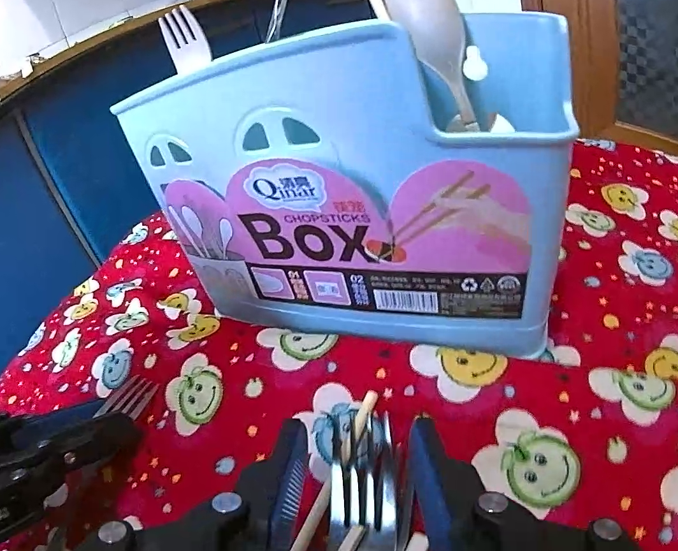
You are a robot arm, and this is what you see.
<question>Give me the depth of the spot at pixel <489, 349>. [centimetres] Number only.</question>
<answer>15.6</answer>
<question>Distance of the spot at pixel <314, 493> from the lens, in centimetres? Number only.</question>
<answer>12.7</answer>
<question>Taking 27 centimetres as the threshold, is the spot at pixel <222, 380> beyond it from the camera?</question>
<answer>No</answer>
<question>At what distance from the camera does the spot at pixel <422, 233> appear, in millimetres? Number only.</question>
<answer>132</answer>
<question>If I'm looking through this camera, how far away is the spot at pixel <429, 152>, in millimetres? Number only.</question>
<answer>112</answer>
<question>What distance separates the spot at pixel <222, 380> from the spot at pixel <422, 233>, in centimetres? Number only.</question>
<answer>10.9</answer>
